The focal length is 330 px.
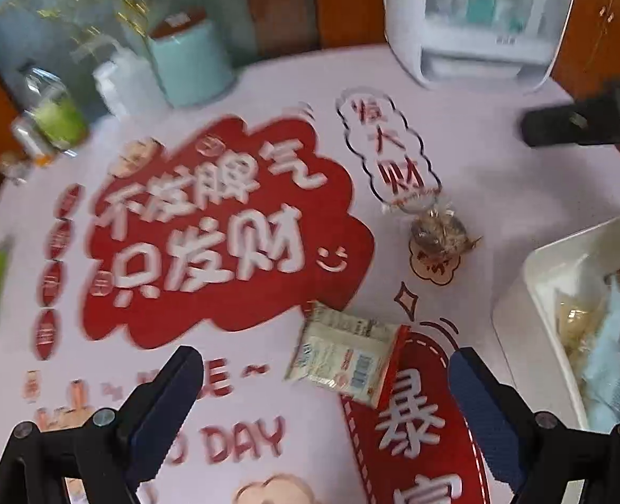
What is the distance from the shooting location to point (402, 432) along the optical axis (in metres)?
0.21

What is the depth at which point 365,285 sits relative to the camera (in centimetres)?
27.4

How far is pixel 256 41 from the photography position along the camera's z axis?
49.1 centimetres

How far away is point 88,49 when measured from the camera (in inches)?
15.21

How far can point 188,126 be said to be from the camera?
41.4 cm

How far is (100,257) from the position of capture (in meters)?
0.32

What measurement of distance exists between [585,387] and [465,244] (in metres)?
0.16

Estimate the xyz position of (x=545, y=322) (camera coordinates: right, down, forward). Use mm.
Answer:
(143, 42, 157)

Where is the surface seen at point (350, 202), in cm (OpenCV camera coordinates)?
(4.0, -4.9, 31.7)

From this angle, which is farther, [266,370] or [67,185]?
[67,185]

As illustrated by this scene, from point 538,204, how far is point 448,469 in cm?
28.4

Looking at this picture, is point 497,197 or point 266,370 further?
point 497,197

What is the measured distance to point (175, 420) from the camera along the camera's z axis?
87 mm

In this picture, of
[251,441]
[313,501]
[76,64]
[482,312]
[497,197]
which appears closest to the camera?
[313,501]

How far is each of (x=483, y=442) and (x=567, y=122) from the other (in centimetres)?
12.5

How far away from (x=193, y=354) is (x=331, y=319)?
0.15 metres

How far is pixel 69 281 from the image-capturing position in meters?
0.31
